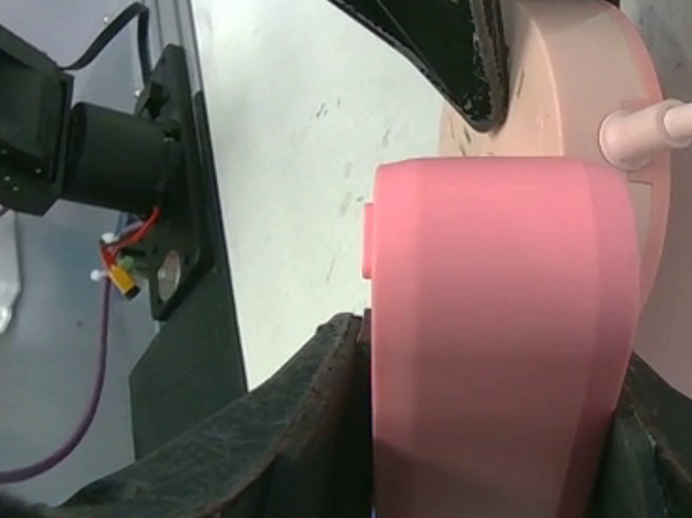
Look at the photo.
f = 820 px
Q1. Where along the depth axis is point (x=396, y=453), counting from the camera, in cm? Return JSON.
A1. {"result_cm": 10.3}

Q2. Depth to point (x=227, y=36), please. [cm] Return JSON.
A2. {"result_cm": 54.4}

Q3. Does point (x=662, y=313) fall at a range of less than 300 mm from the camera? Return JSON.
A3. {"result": true}

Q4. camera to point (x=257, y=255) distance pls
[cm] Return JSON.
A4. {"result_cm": 44.8}

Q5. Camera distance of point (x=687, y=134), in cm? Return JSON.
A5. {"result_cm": 15.9}

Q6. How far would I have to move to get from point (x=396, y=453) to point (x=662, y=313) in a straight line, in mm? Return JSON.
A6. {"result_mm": 144}

